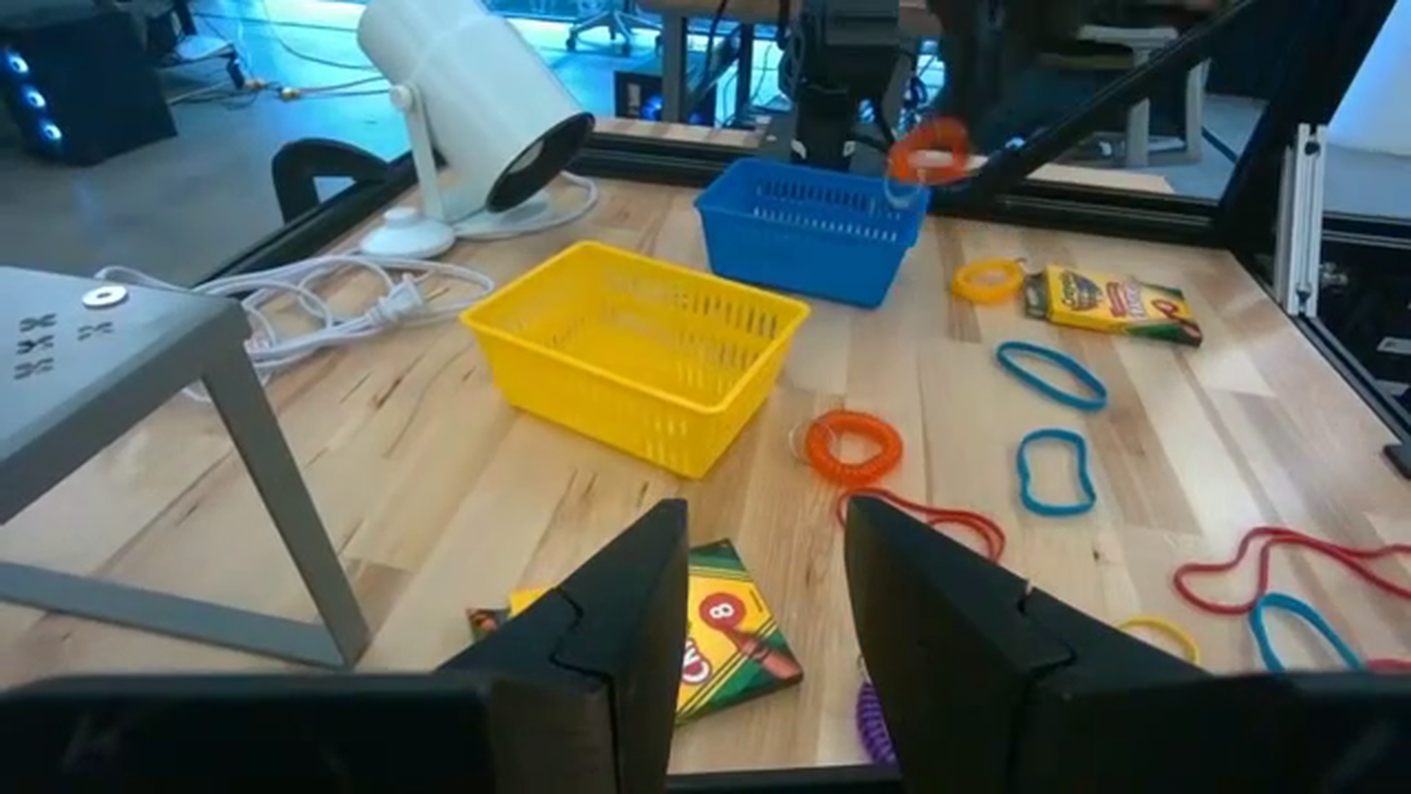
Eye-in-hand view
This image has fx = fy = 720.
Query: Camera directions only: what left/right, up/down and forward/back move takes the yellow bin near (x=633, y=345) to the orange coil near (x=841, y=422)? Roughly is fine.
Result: Right 12 centimetres, down 5 centimetres, back 5 centimetres.
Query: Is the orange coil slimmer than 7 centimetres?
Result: Yes.
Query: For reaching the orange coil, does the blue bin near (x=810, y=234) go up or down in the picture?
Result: Down.
